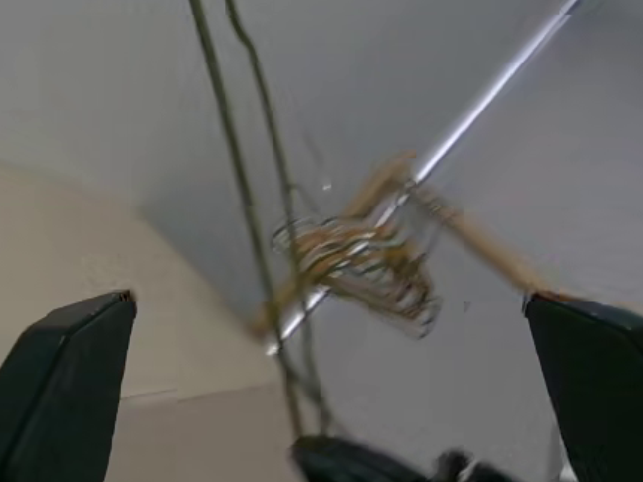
nearer of the spot at pixel (405, 187) and the spot at pixel (32, 455) ... The spot at pixel (32, 455)
nearer of the spot at pixel (534, 305) and the spot at pixel (616, 396) ... The spot at pixel (616, 396)
viewer distance to the spot at pixel (642, 354) ... 7.8 centimetres
the spot at pixel (587, 394) depth ... 9.1 centimetres
the spot at pixel (106, 412) camera range ... 8.6 centimetres
the spot at pixel (405, 187)–the spot at pixel (32, 455) distance ... 81.3 centimetres
